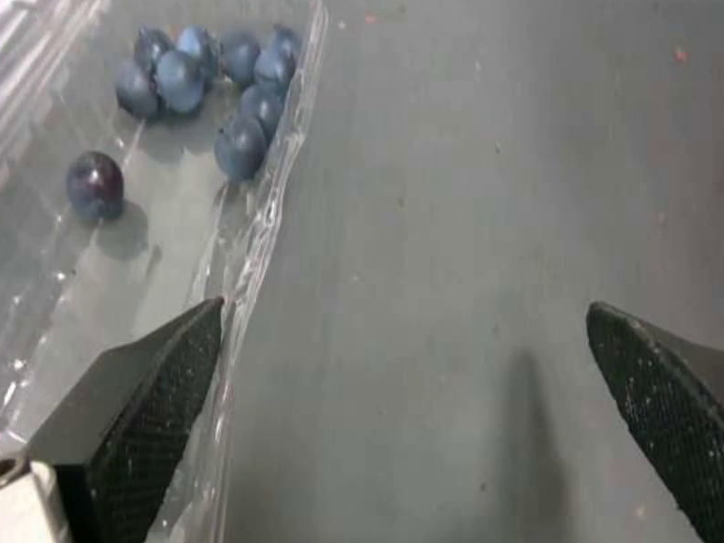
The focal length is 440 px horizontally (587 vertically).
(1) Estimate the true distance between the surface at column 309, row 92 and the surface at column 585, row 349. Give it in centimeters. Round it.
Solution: ~15 centimeters
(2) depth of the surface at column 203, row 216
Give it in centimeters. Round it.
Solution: ~18 centimeters
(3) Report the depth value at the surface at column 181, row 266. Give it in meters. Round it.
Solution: ~0.16 meters
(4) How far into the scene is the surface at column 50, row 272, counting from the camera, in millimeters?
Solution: ~162 millimeters
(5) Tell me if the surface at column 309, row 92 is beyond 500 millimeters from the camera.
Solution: nope
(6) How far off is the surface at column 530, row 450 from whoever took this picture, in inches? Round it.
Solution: ~5 inches
